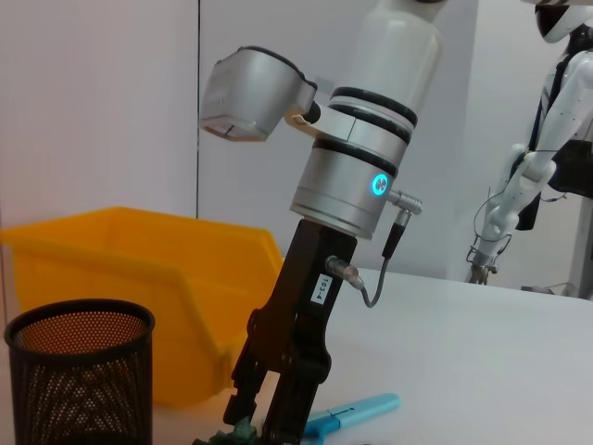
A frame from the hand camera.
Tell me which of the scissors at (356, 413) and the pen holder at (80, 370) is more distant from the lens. the scissors
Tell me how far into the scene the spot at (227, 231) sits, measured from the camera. 52.6 centimeters
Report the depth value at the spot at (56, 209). 60.0 centimeters
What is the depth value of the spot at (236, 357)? 41.2 centimeters
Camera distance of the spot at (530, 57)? 212.0 centimeters
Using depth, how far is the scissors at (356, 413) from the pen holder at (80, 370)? 21.5 centimeters
